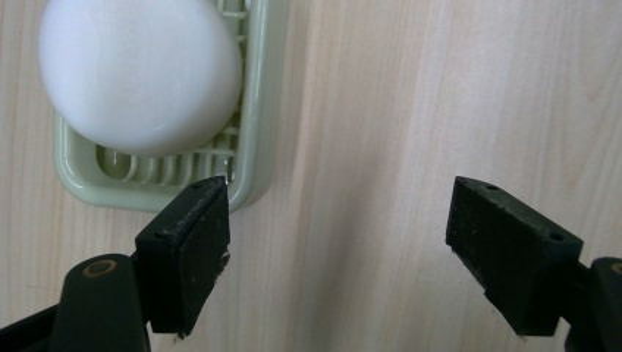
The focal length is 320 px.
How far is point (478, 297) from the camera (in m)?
0.157
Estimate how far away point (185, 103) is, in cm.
10.5
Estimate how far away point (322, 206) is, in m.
0.157
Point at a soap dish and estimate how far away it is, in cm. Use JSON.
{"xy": [110, 179], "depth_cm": 13.7}
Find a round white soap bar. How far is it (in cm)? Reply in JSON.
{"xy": [141, 60], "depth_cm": 10.3}
